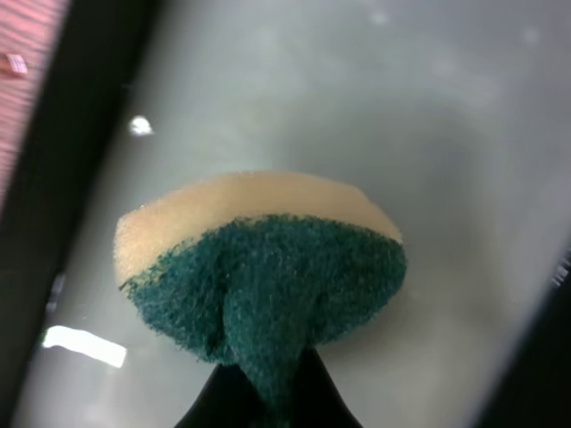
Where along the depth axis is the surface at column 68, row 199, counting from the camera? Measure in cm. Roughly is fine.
12

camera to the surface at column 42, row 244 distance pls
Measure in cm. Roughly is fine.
12

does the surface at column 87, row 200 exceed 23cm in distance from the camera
No

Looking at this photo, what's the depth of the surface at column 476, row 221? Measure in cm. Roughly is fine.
14

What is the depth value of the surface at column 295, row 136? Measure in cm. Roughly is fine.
13

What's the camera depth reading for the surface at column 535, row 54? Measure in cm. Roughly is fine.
14

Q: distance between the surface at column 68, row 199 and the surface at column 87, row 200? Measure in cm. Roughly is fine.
1

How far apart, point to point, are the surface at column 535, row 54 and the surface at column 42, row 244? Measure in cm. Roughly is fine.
18

